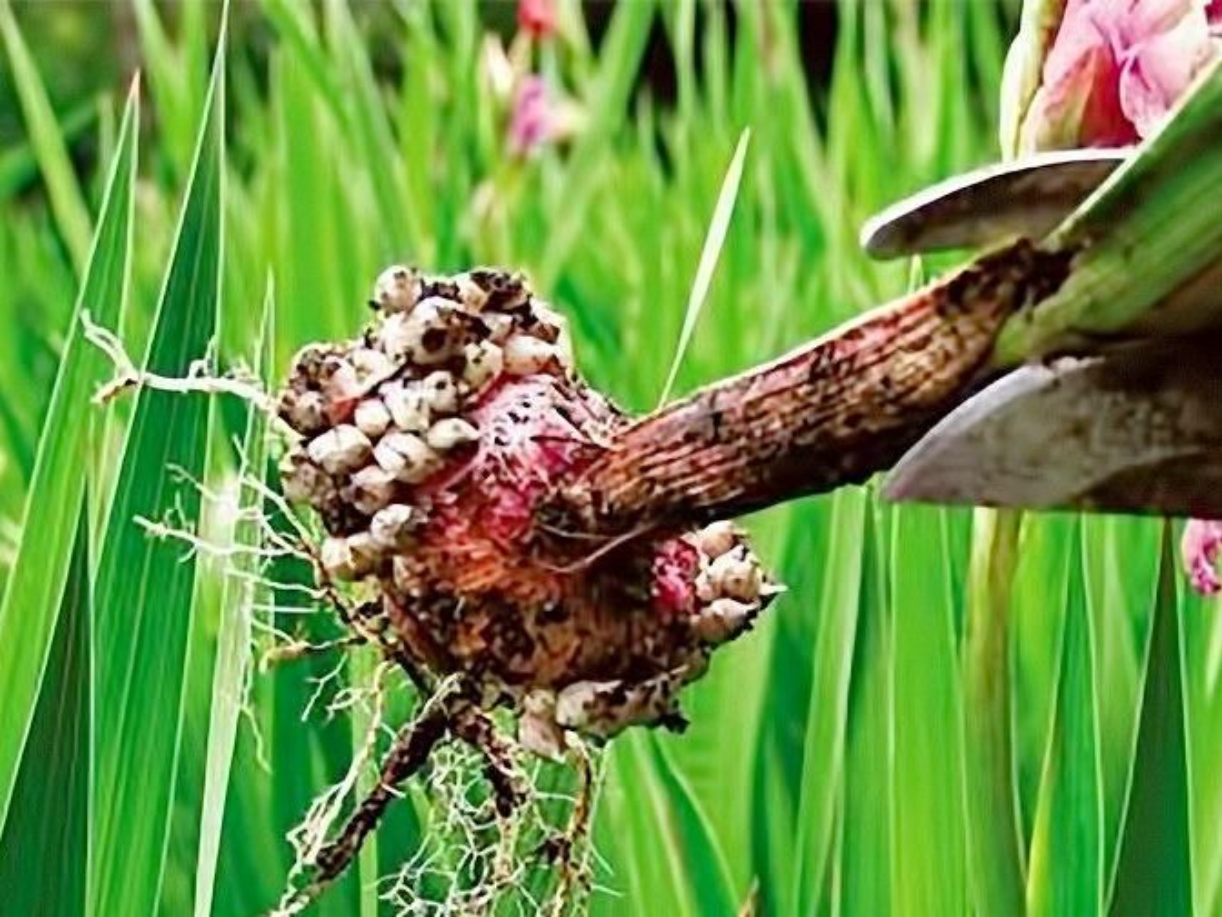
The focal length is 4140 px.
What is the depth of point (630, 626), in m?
0.512
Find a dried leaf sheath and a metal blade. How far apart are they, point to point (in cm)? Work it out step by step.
Dried leaf sheath: pixel (813, 406), depth ~ 47.4 cm
Metal blade: pixel (1170, 435), depth ~ 47.0 cm
Difference across the image ~ 4.1 cm
Depth difference = 47.4 - 47.0 = 0.4 cm
Distance = sqrt(difference across the image**2 + depth difference**2) = sqrt(4.1**2 + 0.4**2) = 4.1 cm
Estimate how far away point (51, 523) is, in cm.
60.0
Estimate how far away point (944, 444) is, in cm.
46.6
